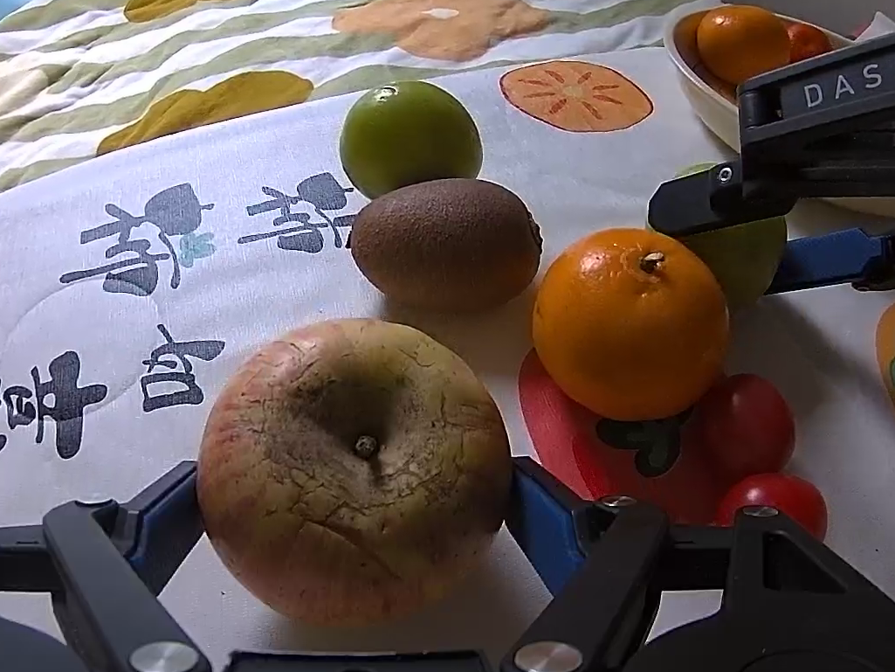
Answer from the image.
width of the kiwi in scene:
4.6 cm
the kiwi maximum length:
6.7 cm
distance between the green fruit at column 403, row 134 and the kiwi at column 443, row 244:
5.4 cm
